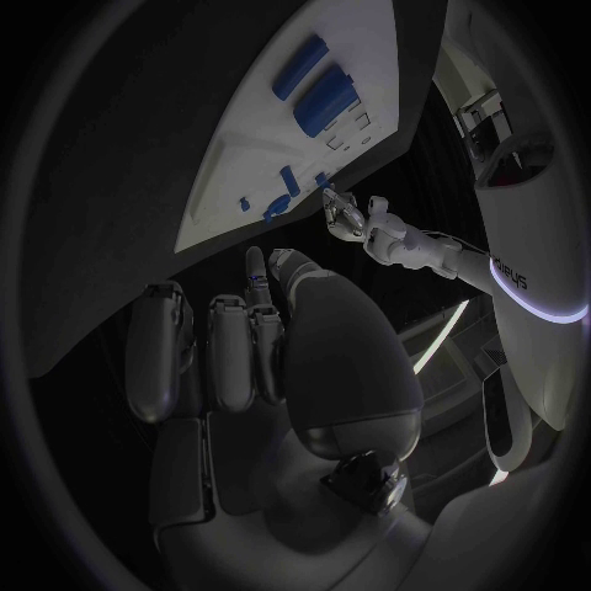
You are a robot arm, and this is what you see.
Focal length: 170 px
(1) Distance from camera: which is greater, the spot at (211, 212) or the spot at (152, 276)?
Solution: the spot at (152, 276)
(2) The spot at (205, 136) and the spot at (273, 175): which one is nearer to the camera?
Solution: the spot at (205, 136)
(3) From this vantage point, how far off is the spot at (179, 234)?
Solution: approximately 20.9 centimetres
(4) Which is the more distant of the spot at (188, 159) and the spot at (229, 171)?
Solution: the spot at (229, 171)
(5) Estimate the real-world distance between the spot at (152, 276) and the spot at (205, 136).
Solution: approximately 25.3 centimetres
